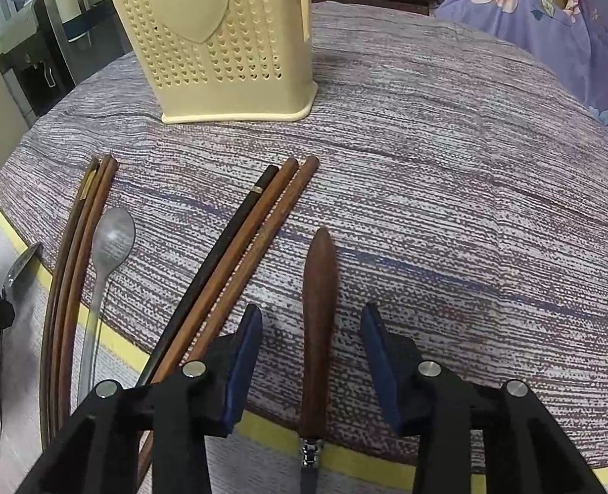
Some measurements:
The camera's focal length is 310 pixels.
Point (424, 97) further away than point (269, 393)? Yes or no? Answer: Yes.
Along the viewing direction, how far away is point (524, 142)? Say it as you would aloud. Answer: Seven inches.
Work out whether point (115, 304) or point (103, 81) is the more distant one. Answer: Point (103, 81).
Depth to point (449, 262), please. Say it as you would aloud. Answer: Five inches.
